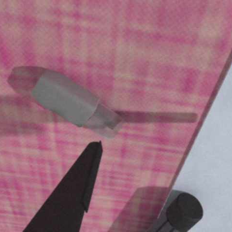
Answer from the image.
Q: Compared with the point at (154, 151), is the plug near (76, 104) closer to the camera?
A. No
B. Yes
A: B
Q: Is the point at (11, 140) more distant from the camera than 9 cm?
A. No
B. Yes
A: B
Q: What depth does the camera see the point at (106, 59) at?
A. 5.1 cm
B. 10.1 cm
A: B
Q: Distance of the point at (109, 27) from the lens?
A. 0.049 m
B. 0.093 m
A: B
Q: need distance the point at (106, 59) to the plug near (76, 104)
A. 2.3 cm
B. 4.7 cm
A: A
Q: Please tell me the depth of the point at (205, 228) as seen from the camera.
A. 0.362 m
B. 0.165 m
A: B
